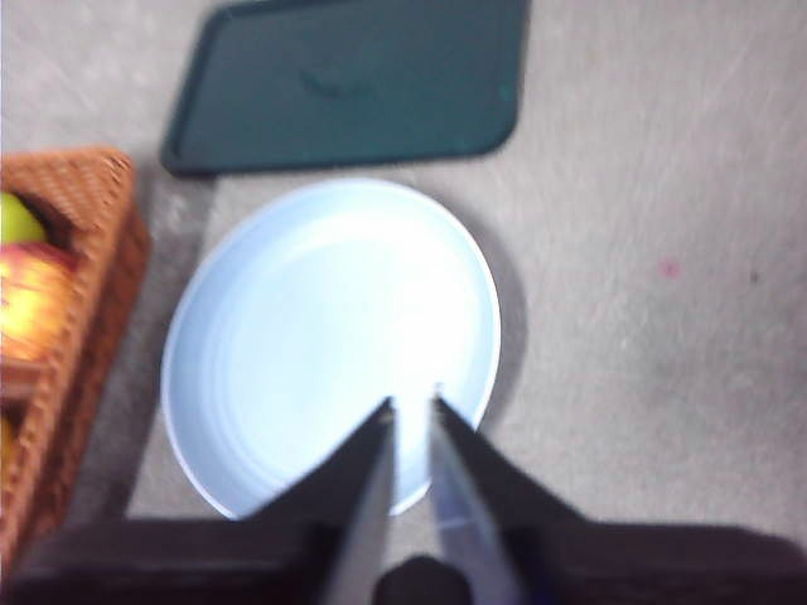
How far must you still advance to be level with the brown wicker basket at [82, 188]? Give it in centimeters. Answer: Around 28.9 cm
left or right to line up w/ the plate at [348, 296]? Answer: Left
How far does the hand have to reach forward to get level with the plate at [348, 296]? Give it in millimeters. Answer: Around 219 mm
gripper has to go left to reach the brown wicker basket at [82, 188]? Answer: Yes
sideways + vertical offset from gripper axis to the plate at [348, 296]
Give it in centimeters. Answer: Left by 4.0 cm / down by 5.1 cm
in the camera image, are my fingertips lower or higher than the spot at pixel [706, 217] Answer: Lower
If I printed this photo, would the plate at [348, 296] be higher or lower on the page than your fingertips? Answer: Higher
